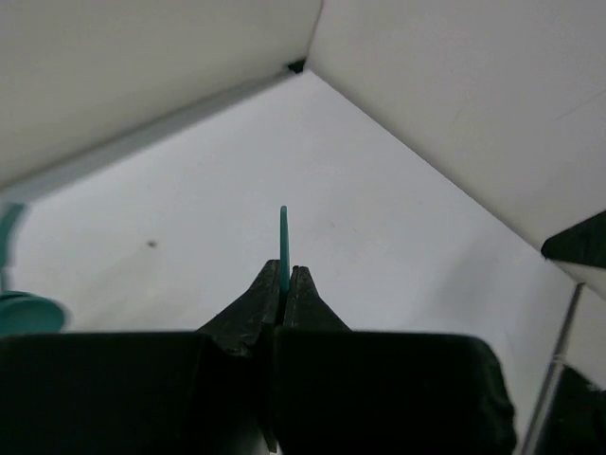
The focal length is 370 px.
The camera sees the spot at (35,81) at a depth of 441 millimeters.
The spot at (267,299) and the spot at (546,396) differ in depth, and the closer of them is the spot at (267,299).
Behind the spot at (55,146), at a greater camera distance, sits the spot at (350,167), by 168 millimeters.
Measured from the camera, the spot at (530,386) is 554 millimeters away.
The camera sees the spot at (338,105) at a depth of 782 millimeters.
